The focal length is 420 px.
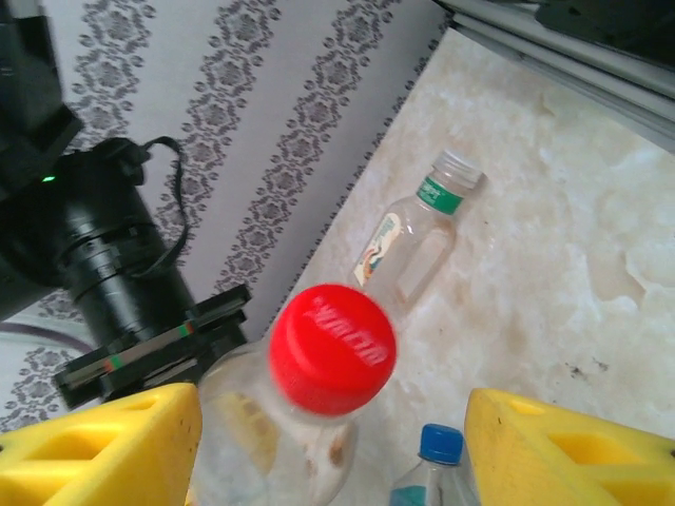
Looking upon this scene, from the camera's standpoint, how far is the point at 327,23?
20.56 inches

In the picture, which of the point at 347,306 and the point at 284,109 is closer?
the point at 347,306

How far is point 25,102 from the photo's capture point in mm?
180

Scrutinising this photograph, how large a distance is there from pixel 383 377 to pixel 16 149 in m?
0.19

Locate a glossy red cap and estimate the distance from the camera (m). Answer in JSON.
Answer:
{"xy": [332, 349], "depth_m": 0.092}

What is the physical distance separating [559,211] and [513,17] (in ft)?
0.66

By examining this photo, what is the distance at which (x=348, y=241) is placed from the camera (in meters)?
0.57

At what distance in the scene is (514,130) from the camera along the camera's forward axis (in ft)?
1.17

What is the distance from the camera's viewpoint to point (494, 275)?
1.110 feet

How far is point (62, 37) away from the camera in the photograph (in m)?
0.47

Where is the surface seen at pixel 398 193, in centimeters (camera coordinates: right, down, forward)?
(8.0, -7.5, 49.2)

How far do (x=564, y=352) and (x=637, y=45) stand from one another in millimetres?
204

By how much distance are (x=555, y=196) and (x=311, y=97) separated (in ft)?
1.24

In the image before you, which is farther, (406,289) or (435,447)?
(406,289)

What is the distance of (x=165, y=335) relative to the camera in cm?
20.4

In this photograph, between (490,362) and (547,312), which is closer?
(547,312)

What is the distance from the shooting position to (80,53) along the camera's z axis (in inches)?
19.16

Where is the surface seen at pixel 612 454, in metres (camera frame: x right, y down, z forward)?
(0.047, 0.033, 0.068)
